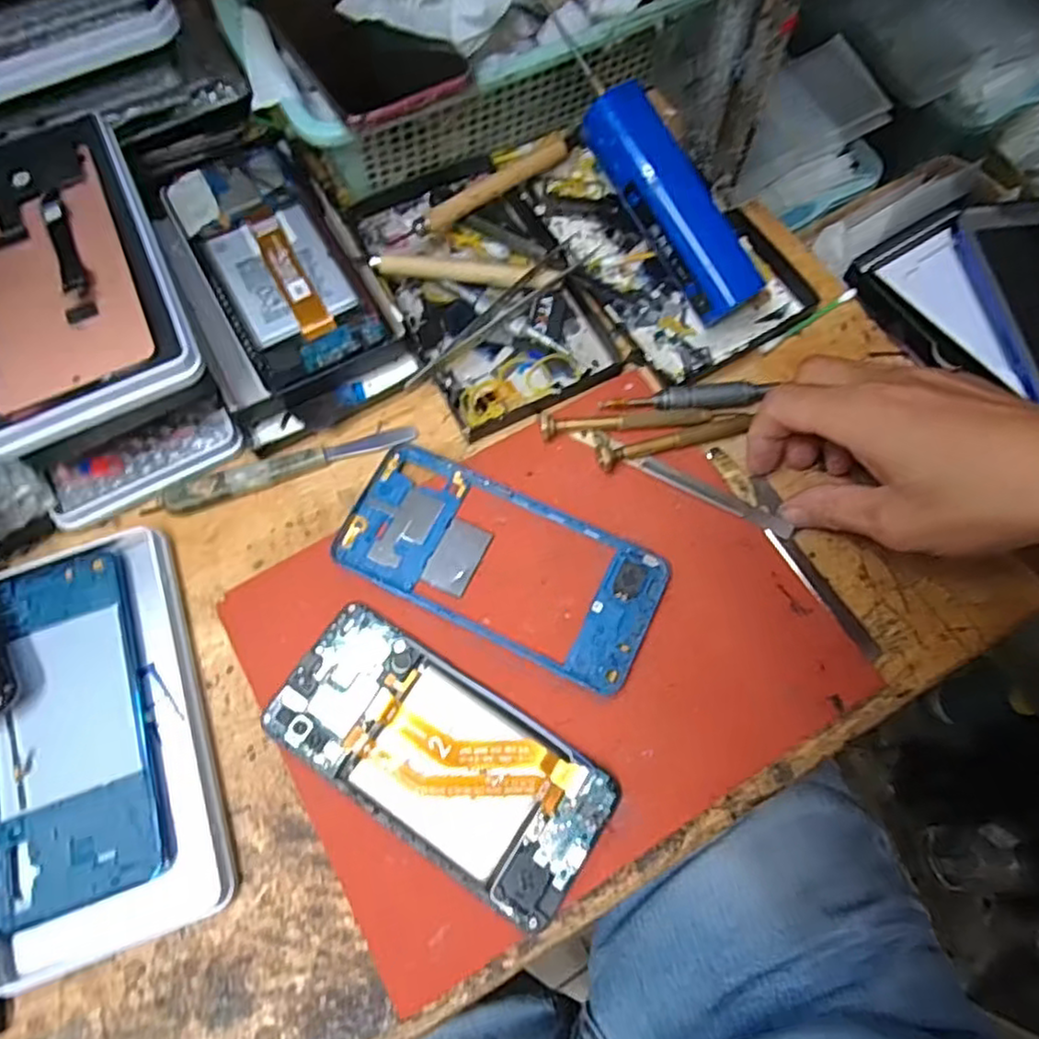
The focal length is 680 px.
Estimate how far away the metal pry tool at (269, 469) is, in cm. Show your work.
Edge pixels: (155, 508), (414, 428)
Actual size across the line of sight ≈ 14.3 cm
Apparent size = √((414 − 155)² + (508 − 428)²) = 271 px
Distance = focal length × actual size ÷ apparent size = 680 × 14.3 ÷ 271 = 35.9 cm
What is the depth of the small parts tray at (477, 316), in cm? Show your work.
Edge pixels: (457, 224), (543, 409)
Actual size across the line of sight ≈ 11.9 cm
Apparent size = √((543 − 457)² + (409 − 224)²) = 204 px
Distance = focal length × actual size ÷ apparent size = 680 × 11.9 ÷ 204 = 39.7 cm
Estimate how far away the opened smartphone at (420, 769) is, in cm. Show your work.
Edge pixels: (302, 656), (583, 865)
Actual size across the line of sight ≈ 15.6 cm
Apparent size = √((583 − 302)² + (865 − 656)²) = 350 px
Distance = focal length × actual size ÷ apparent size = 680 × 15.6 ÷ 350 = 30.3 cm
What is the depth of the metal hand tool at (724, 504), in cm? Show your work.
Edge pixels: (640, 459), (793, 532)
Actual size across the line of sight ≈ 8.8 cm
Apparent size = √((793 − 640)² + (532 − 459)²) = 170 px
Distance = focal length × actual size ÷ apparent size = 680 × 8.8 ÷ 170 = 35.2 cm
